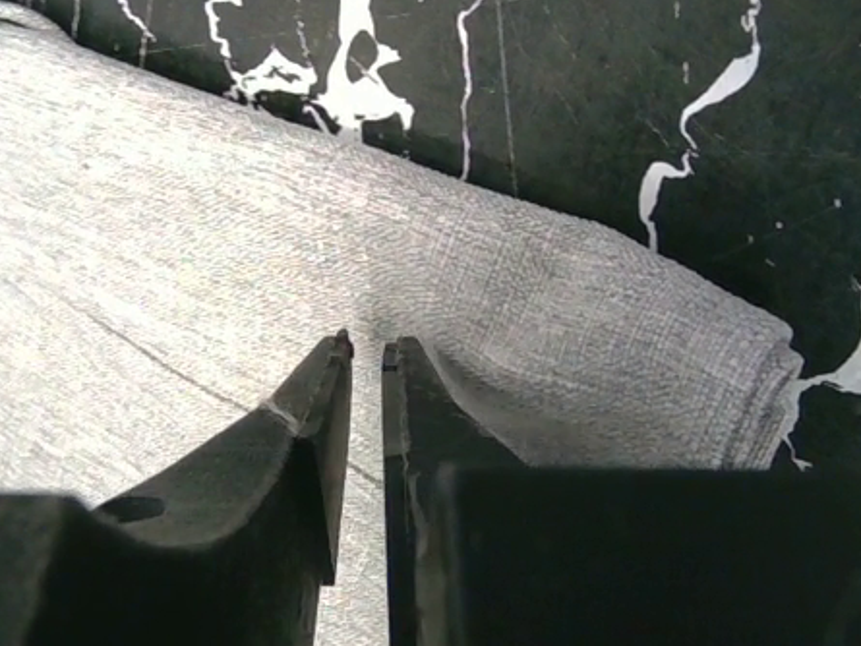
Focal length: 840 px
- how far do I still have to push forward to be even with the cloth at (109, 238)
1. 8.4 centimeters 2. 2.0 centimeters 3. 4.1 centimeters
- 3. 4.1 centimeters
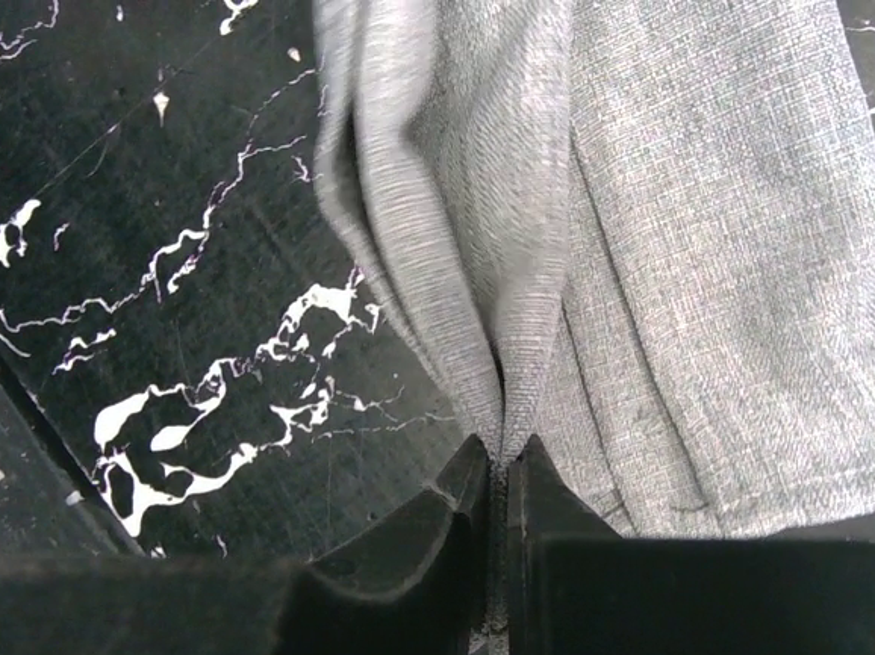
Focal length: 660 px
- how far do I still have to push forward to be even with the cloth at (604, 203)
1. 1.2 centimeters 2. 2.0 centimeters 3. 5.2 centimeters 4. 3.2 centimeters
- 3. 5.2 centimeters
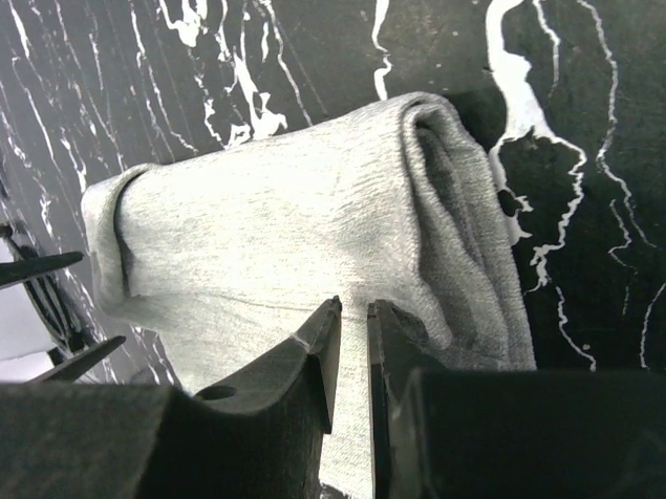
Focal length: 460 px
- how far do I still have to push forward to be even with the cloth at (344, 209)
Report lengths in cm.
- 1.0 centimeters
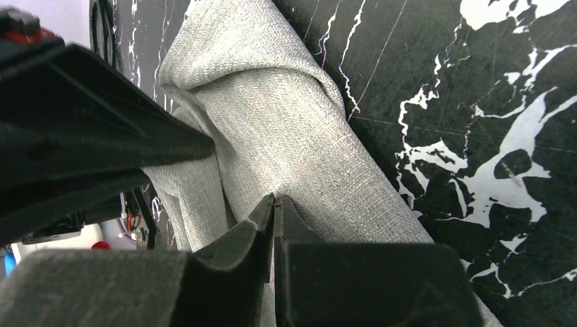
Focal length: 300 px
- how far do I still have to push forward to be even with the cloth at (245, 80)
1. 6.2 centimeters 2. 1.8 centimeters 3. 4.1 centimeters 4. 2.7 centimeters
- 3. 4.1 centimeters
